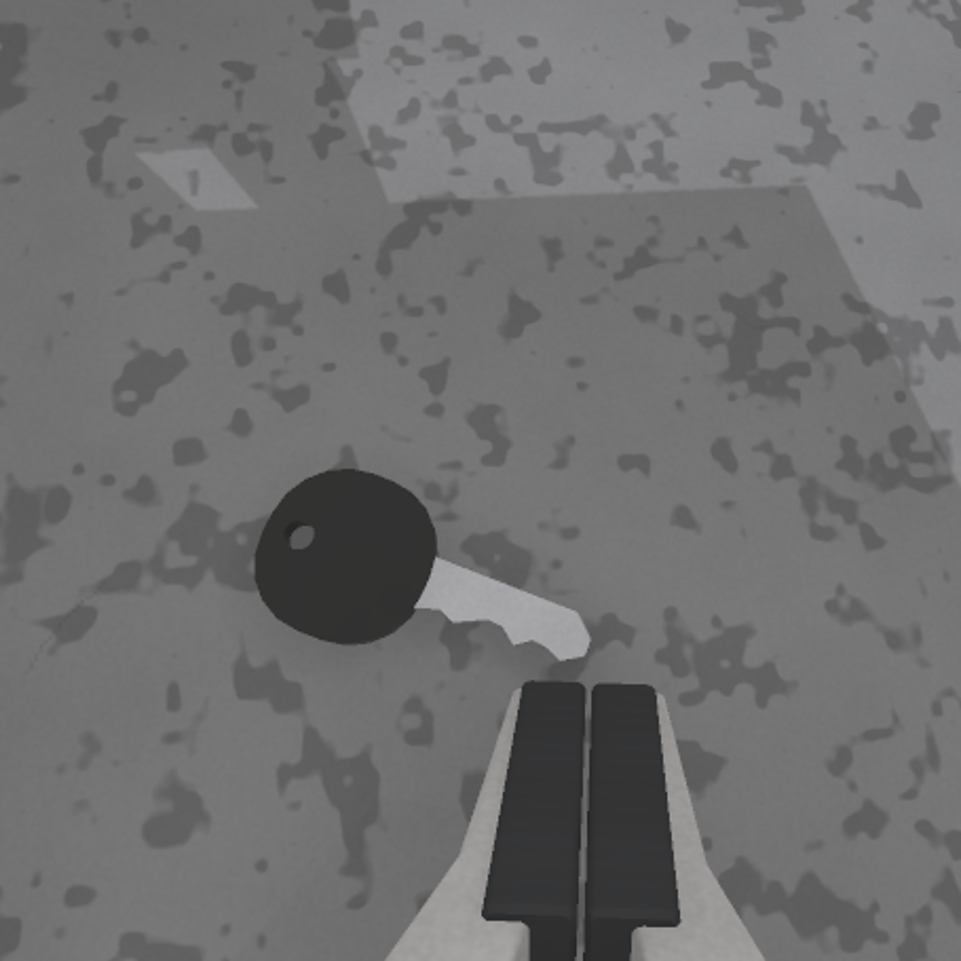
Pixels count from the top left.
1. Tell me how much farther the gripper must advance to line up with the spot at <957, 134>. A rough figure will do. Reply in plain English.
The spot at <957, 134> lies ahead of the gripper tips, along the gripper axis, by 73 mm.
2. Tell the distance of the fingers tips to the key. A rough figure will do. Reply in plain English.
Distance from the claw tips to the key is estimated at 35 mm.
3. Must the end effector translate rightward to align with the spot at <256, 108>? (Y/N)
N
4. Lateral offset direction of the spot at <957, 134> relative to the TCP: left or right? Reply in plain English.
For alignment with the spot at <957, 134>, the direction of travel is right.
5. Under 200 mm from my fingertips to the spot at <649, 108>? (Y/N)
Y
